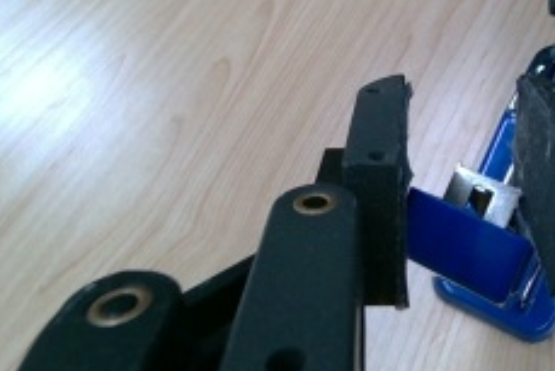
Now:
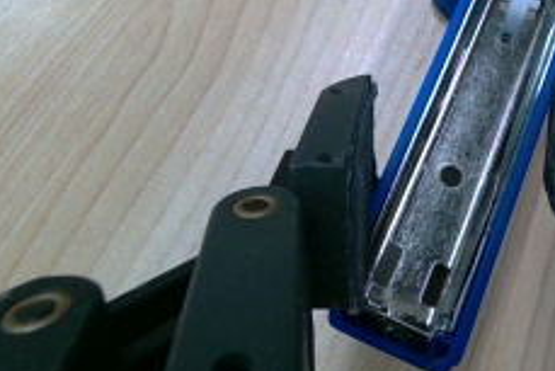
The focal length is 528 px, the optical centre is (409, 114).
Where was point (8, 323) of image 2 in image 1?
on the gripper
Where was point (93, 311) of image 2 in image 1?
on the gripper
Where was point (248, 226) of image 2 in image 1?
on the gripper
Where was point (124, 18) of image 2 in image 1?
hidden
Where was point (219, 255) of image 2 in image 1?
on the gripper
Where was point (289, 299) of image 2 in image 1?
on the gripper
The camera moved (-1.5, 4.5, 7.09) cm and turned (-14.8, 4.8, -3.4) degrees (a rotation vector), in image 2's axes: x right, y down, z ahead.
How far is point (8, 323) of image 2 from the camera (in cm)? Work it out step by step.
Match in image 1: it moves with the camera, so can't triangulate
Depth by eye: about 5.5 cm
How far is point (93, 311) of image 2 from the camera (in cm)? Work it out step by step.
Match in image 1: it moves with the camera, so can't triangulate
Depth by eye: about 5.7 cm
